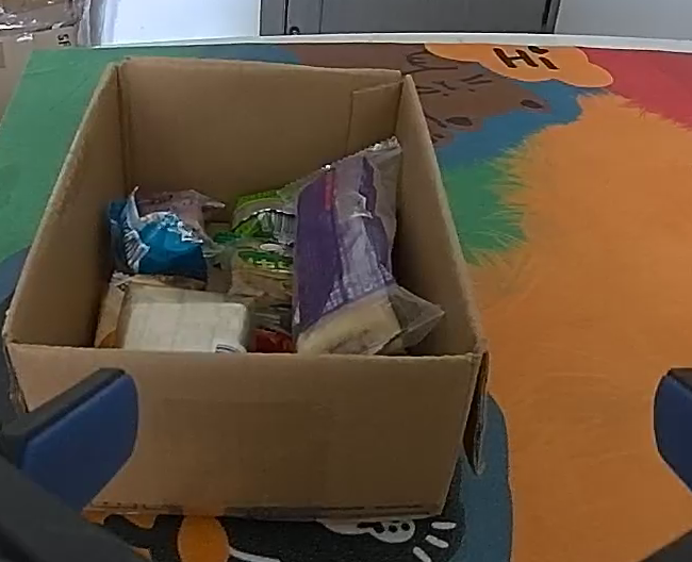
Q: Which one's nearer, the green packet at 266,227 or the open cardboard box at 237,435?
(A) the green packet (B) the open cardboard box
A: (B) the open cardboard box
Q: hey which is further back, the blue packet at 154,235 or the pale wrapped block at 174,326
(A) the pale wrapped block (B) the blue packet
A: (B) the blue packet
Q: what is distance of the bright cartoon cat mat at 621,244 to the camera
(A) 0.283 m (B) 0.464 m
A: (B) 0.464 m
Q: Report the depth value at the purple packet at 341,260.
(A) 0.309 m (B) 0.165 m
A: (A) 0.309 m
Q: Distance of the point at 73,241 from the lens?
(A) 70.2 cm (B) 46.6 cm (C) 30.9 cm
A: (C) 30.9 cm
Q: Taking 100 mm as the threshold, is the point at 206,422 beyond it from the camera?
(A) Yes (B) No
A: (A) Yes
